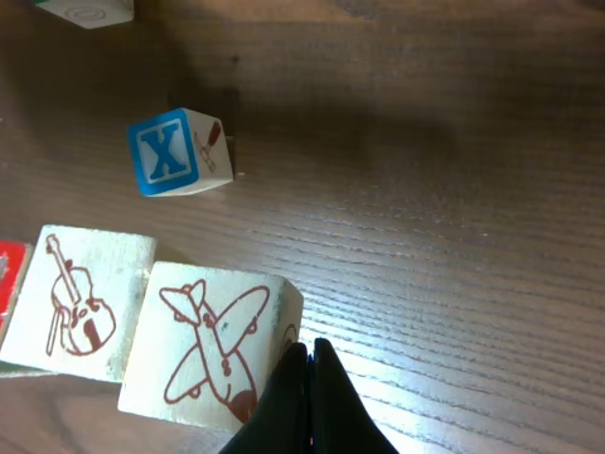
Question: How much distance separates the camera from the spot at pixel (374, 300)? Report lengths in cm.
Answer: About 17.3 cm

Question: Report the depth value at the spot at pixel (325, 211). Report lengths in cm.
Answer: About 17.5 cm

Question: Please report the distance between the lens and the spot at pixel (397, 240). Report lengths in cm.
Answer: About 16.8 cm

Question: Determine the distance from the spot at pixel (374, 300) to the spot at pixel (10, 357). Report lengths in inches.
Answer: About 5.0 in

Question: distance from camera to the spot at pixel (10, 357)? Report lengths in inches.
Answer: About 3.7 in

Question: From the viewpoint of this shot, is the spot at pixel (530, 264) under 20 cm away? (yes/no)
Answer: Yes

